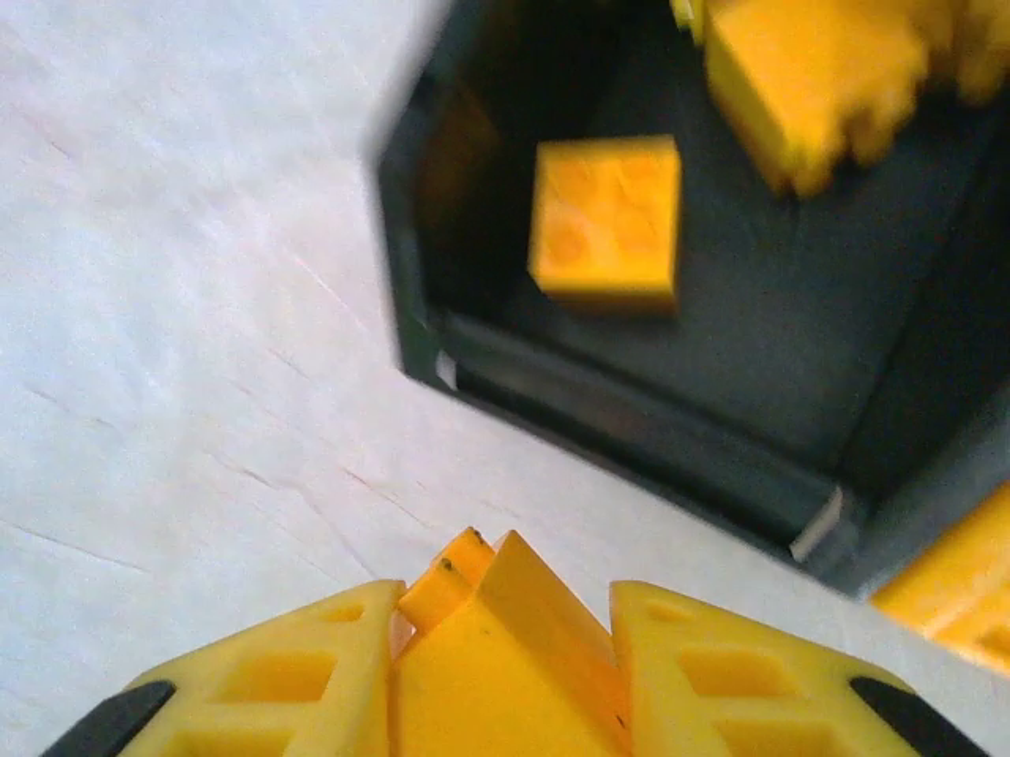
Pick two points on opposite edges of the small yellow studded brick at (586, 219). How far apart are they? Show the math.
Physical span: about 3.3 cm
Endpoints: (534, 217), (677, 223)
Span in pixels = sqrt((677 - 534)^2 + (223 - 217)^2) = 143 px
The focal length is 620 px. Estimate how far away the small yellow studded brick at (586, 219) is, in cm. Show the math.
Depth = focal length * physical span / span in pixels = 620 * 3.3 / 143 = 14.3 cm
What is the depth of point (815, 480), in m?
0.12
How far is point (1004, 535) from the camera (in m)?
0.09
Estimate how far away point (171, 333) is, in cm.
23.2
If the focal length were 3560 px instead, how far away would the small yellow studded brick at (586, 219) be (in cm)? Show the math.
Depth = focal length * physical span / span in pixels = 3560 * 3.3 / 143 = 82.2 cm
